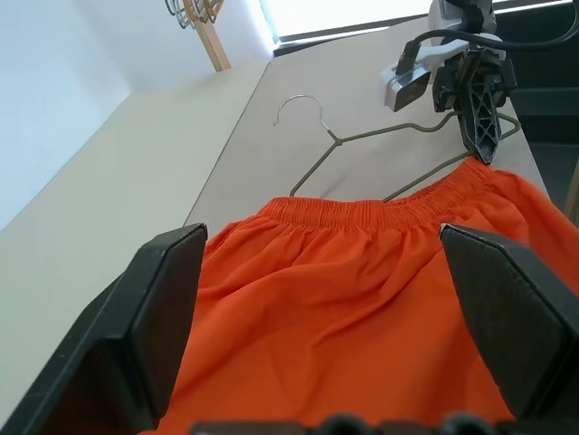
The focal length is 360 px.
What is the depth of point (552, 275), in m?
0.069
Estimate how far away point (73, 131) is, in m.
0.748
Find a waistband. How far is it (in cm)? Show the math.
Pixel: (409, 212)
Endpoints: (290, 223), (487, 182)
Span in the image = sqrt((487 - 290)^2 + (223 - 182)^2) = 201 px
Physical span ≈ 17.5 cm
Distance from the camera = focal length * physical span / span in the image = 360 * 17.5 / 201 = 31.3 cm
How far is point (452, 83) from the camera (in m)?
0.321
